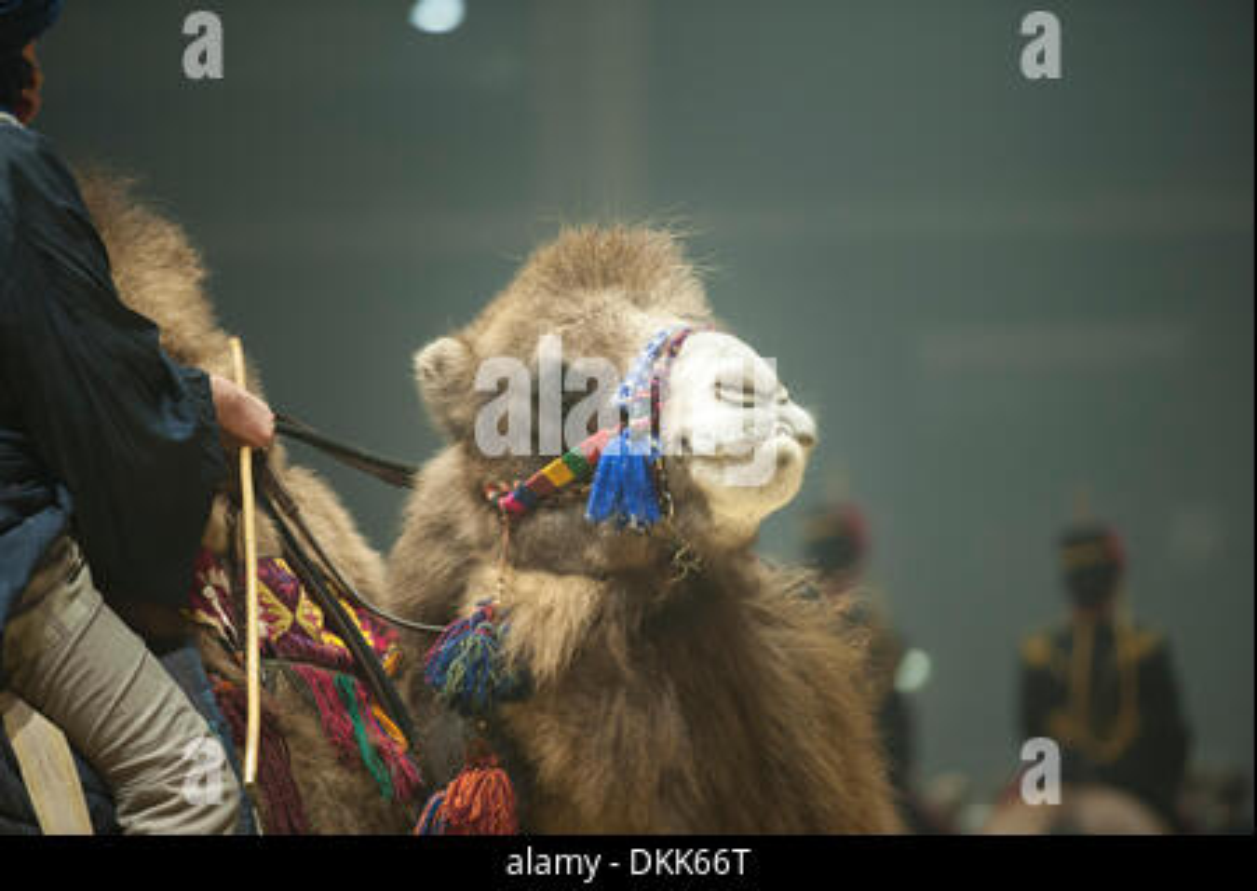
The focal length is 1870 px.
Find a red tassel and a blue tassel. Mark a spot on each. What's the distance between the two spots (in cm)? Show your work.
Red tassel: pixel (476, 803), depth ~ 245.1 cm
Blue tassel: pixel (624, 484), depth ~ 242.0 cm
Offset across the image ~ 46.1 cm
Depth offset = 245.1 - 242.0 = 3.1 cm
Total distance = sqrt(offset across the image**2 + depth offset**2) = sqrt(46.1**2 + 3.1**2) = 46.2 cm
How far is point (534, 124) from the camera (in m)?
3.190
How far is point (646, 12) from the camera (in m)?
3.237
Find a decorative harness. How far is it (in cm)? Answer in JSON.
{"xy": [484, 629], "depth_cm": 248.4}
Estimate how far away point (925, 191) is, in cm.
335.0
